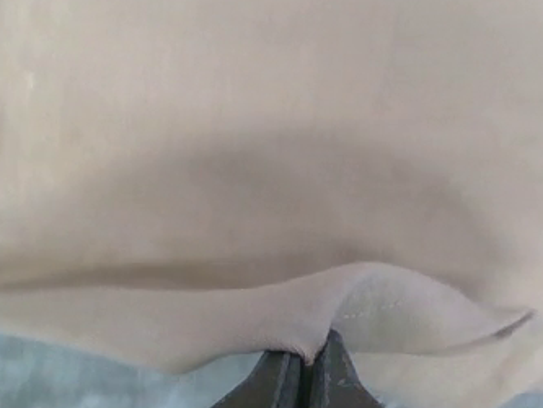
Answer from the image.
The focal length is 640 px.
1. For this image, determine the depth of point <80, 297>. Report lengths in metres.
0.248 m
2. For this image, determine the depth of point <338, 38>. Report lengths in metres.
0.260 m
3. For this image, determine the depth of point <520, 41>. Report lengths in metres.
0.279 m
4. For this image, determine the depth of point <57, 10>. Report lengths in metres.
0.234 m
